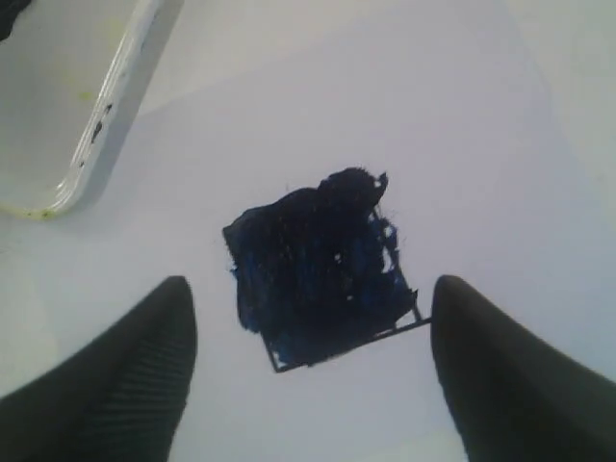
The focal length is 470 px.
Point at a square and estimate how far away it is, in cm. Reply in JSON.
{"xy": [318, 269], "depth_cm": 25.4}
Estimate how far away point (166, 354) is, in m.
0.09
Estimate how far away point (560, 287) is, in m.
0.23
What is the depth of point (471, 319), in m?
0.09
